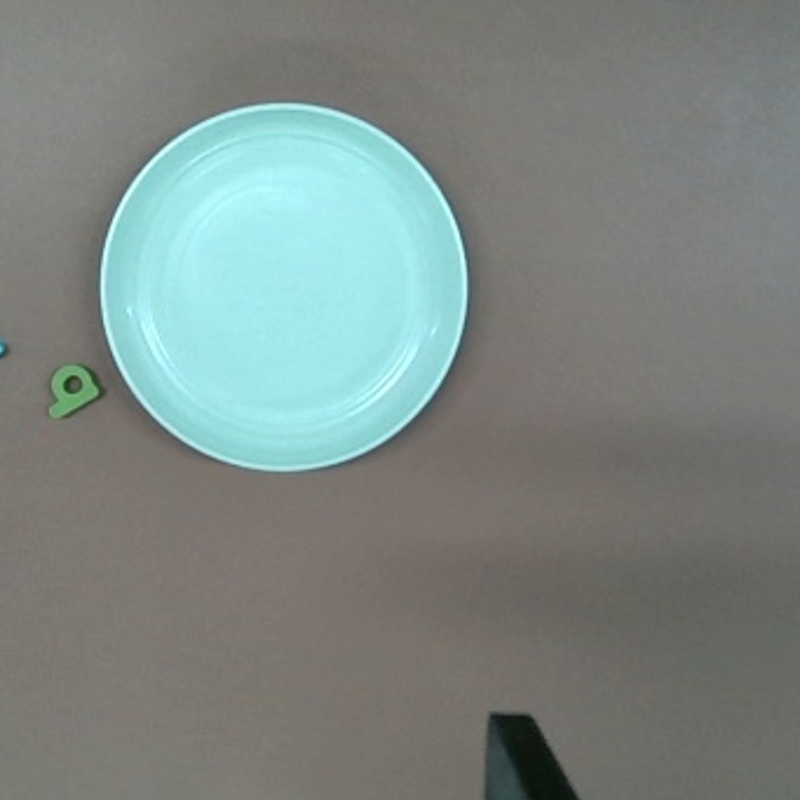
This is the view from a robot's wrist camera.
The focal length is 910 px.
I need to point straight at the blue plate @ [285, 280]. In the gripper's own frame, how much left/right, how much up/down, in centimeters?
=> Move the gripper 1.3 cm right and 8.7 cm up.
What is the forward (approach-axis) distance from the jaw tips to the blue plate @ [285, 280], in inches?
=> About 14.1 in.
